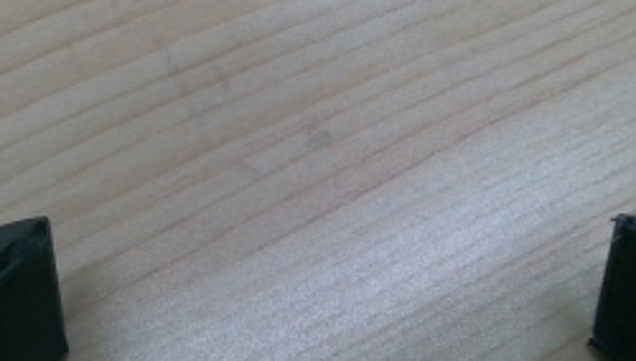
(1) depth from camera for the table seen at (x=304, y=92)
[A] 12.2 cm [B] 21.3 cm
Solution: A
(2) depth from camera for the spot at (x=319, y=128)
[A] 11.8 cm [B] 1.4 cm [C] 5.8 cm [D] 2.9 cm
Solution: A
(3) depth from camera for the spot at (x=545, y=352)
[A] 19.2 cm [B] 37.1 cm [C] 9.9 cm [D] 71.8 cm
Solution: C
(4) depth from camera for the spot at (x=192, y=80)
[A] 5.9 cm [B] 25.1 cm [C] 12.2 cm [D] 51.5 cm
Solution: C
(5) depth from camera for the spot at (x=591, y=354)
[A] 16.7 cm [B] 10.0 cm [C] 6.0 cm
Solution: B
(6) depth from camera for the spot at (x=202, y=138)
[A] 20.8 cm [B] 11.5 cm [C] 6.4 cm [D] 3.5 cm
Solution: B
